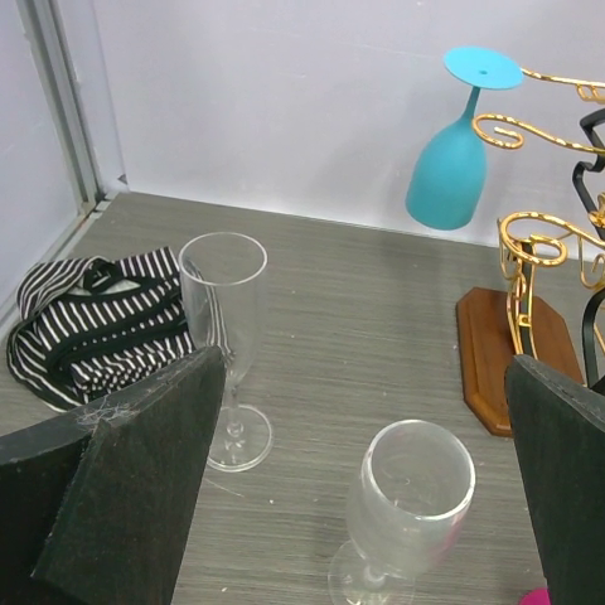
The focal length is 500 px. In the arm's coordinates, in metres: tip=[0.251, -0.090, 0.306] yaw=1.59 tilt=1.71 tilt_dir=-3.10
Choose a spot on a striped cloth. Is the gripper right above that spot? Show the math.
Striped cloth: at (102, 322)
Where the gripper would land: below the image
Offset right in the image ~ -0.231 m
Offset up in the image ~ 0.259 m
Image right, in the arm's axes = (cos(yaw), sin(yaw)) = (cos(1.59), sin(1.59)) = (-0.019, 1.000)
Image up, in the arm's axes = (-sin(yaw), cos(yaw)) = (-1.000, -0.019)
Move = offset right * image right + offset up * image up = -0.231 * (-0.019, 1.000) + 0.259 * (-1.000, -0.019) = (-0.255, -0.236) m
New position = tip + move = (0.251, -0.090) + (-0.255, -0.236) = (-0.004, -0.326) m
Distance to move = sqrt((-0.255)**2 + (-0.236)**2) = 0.347 m
Lined up (within 0.02 m)? 0.347 >= 0.02, so no
